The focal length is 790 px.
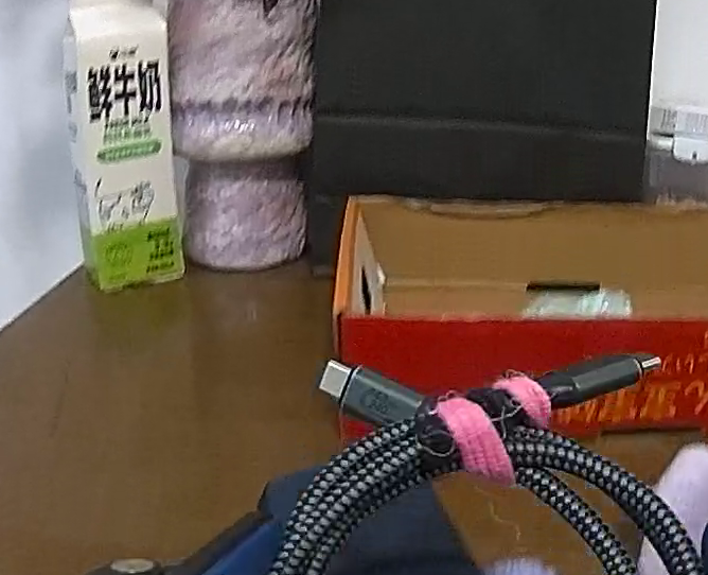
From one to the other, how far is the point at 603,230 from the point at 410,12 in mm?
220

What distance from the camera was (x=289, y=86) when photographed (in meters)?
0.598

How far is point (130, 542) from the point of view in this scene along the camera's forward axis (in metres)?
0.323

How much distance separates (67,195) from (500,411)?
0.708 m

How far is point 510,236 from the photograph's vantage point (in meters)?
0.579

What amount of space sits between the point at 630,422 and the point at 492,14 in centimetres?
32.3

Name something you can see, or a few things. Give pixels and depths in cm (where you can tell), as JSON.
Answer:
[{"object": "black paper bag", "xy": [491, 49], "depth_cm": 56.1}, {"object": "pink strap", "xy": [480, 436], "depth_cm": 15.0}, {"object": "coiled black-and-grey braided cable", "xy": [480, 558]}, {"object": "white-and-green milk carton", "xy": [125, 144], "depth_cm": 58.0}, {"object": "brown wooden table", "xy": [99, 410], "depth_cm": 43.4}]

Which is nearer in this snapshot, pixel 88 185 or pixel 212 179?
pixel 88 185

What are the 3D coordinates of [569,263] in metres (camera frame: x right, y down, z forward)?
(0.163, -0.019, 0.584)

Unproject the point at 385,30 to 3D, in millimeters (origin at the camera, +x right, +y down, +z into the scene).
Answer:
(19, -192, 571)

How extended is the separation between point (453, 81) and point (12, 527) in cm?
42.6

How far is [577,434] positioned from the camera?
15.20 inches

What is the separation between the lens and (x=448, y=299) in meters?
0.572

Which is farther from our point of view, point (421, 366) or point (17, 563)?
point (421, 366)

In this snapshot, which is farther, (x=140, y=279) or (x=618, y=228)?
(x=140, y=279)

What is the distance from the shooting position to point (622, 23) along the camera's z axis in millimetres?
532

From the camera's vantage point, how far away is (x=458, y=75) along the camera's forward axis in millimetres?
572

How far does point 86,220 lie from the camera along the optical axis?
23.51 inches
